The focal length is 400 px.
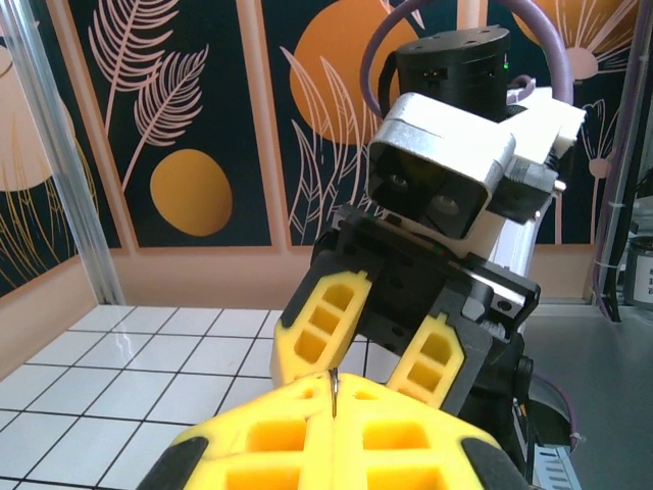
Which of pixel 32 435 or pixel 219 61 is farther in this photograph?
pixel 219 61

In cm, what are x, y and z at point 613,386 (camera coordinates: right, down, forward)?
(39.4, 19.0, 54.5)

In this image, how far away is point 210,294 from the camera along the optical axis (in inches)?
35.11

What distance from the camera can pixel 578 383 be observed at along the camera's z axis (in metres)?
0.554

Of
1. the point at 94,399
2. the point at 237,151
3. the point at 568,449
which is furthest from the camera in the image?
the point at 237,151

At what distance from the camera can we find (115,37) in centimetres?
71.6

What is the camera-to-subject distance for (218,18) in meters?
0.676

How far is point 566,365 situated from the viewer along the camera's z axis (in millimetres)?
587

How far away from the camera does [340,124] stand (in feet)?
2.325

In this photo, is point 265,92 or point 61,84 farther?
point 61,84

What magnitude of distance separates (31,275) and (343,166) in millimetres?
624

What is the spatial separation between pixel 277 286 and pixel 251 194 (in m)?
0.201

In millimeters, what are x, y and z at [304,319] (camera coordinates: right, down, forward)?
(-8, 28, 158)

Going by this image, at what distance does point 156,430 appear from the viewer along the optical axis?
543 millimetres

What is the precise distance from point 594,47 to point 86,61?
2.824 ft

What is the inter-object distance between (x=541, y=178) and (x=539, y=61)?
0.609m

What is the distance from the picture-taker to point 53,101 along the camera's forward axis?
0.769 meters
